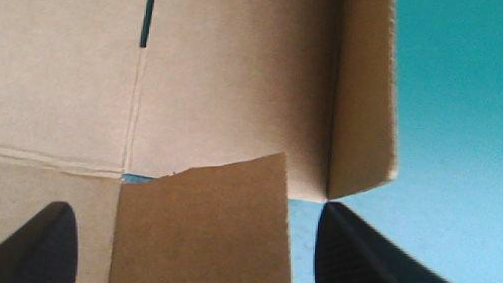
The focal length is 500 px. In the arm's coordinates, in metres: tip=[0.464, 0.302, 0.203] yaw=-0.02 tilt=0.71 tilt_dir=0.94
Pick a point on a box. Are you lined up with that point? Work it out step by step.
Box: at (19, 97)
Going straight down, the gripper lands at: (76, 223)
Gap right in the image: about -0.029 m
Gap up in the image: about 0.054 m
Image right, in the arm's axes = (cos(yaw), sin(yaw)) = (cos(-0.02), sin(-0.02)) = (1.000, -0.020)
Image up, in the arm's axes = (-sin(yaw), cos(yaw)) = (0.020, 1.000)
Move = gap right * image right + gap up * image up = -0.029 * (1.000, -0.020) + 0.054 * (0.020, 1.000) = (-0.028, 0.055) m
New position = tip + move = (0.464, 0.302) + (-0.028, 0.055) = (0.436, 0.357) m
Length of the move = sqrt((-0.028)^2 + 0.055^2) = 0.062 m
Lined up (within 0.02 m)? 0.062 >= 0.02, so no
